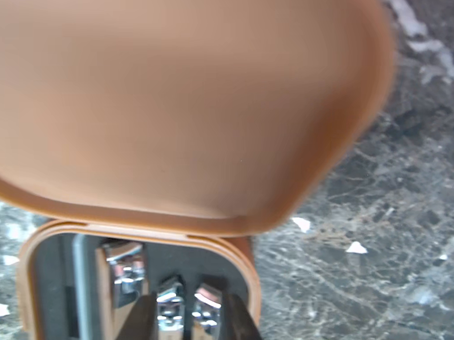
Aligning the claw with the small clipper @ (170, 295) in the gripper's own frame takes 0.3 in left and 1.2 in down.
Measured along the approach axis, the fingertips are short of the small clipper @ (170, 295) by 1.1 in.
